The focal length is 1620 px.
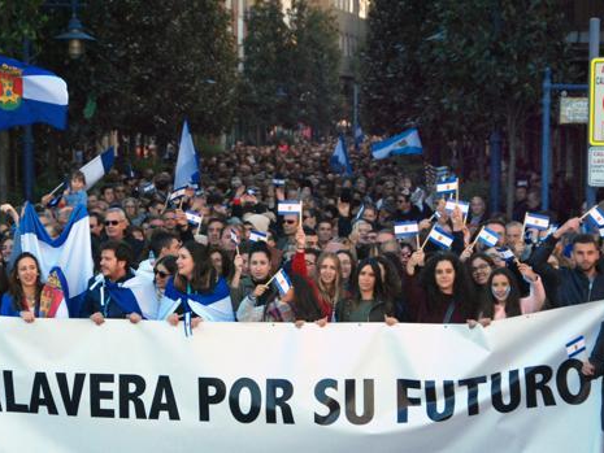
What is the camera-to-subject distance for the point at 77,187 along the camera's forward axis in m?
17.5

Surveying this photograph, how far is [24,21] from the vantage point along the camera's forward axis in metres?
22.0

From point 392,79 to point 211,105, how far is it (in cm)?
1322

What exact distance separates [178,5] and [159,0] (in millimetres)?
5098

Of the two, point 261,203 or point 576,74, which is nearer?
point 261,203

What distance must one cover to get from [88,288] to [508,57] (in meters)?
16.4

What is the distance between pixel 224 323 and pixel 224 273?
2.19m

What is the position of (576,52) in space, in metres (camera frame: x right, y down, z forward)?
(5.02, -3.19, 29.74)

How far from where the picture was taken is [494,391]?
31.2ft

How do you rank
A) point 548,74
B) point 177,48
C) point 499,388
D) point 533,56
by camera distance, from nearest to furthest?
point 499,388
point 548,74
point 533,56
point 177,48

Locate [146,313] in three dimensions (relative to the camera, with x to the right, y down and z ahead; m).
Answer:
(-1.02, 0.57, 10.61)

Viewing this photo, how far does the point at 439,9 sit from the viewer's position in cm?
2789

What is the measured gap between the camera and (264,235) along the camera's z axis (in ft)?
40.6

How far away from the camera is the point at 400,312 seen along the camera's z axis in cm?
1047

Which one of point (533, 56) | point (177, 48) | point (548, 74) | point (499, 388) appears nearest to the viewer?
point (499, 388)

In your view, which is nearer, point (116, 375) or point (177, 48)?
point (116, 375)

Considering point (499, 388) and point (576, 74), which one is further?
point (576, 74)

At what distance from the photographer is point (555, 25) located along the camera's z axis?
87.0 feet

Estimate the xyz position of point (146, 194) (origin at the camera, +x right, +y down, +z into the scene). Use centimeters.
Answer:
(-234, -49, 2426)

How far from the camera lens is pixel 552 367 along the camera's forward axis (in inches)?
376

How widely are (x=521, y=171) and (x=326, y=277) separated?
27.9 m

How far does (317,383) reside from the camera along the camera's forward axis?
31.4 feet

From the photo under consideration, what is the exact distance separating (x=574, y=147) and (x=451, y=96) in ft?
34.2
